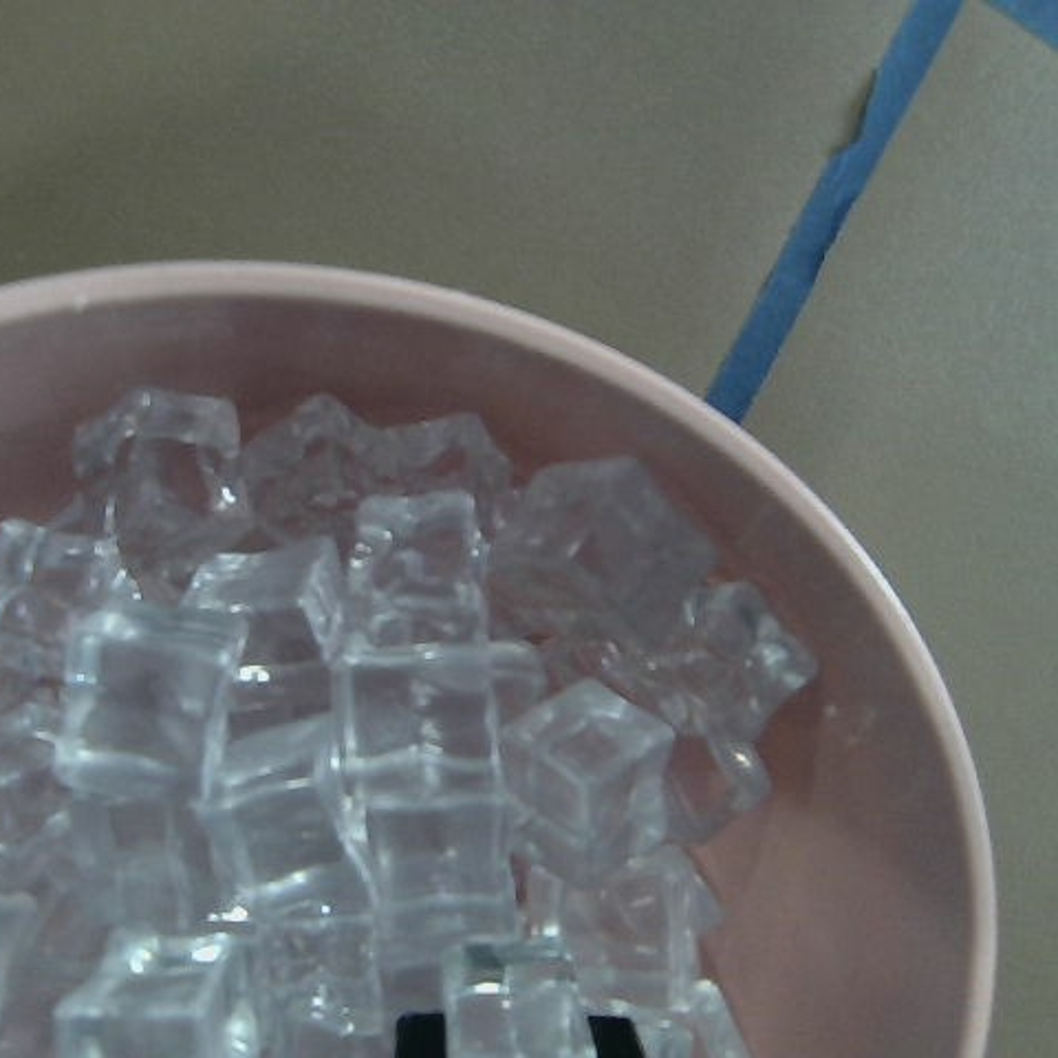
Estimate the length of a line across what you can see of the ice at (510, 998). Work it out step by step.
Actual span ~ 1.9 cm
Endpoints: (446, 998), (578, 998)
Span in the image = 578 - 446 = 132 px
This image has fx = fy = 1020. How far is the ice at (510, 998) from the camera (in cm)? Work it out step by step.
Distance = focal length * actual span / span in the image = 1020 * 1.9 / 132 = 14.7 cm
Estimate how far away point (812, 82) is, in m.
0.211
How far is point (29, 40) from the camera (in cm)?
19.0
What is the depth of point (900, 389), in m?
0.226
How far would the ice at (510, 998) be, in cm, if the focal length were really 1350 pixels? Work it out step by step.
Distance = focal length * actual span / span in the image = 1350 * 1.9 / 132 = 19.4 cm
